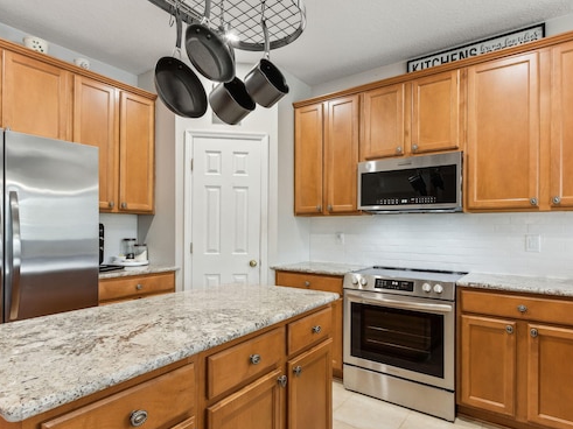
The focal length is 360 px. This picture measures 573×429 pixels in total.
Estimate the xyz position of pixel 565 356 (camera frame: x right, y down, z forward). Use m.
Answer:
(1.63, 0.84, 2.19)

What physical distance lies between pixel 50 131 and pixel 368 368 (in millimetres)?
2994

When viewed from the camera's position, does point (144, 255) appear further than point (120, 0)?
Yes

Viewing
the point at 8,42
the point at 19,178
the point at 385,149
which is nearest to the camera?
the point at 19,178

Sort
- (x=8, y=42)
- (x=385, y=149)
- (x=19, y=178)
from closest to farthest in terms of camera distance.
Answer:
(x=19, y=178), (x=8, y=42), (x=385, y=149)

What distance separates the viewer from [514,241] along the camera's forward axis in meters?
2.84

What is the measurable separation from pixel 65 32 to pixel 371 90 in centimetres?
252

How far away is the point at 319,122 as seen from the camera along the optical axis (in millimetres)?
3492

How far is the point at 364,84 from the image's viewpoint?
3289mm

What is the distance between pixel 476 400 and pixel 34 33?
165 inches

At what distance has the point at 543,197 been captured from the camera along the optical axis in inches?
98.6

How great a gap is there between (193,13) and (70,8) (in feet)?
5.38

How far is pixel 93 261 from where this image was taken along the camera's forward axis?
90.7 inches

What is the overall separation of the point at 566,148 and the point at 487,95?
626 mm

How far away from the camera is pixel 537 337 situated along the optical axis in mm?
2256

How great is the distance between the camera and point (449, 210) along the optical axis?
2.82m

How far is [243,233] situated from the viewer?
3297 mm

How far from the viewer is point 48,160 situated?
2.10 metres

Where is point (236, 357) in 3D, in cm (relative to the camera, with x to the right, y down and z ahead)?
(-18, 50, 125)

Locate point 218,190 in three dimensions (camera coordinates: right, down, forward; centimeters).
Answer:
(-62, -22, 325)

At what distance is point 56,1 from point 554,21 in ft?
11.5

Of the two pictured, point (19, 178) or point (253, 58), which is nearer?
point (19, 178)
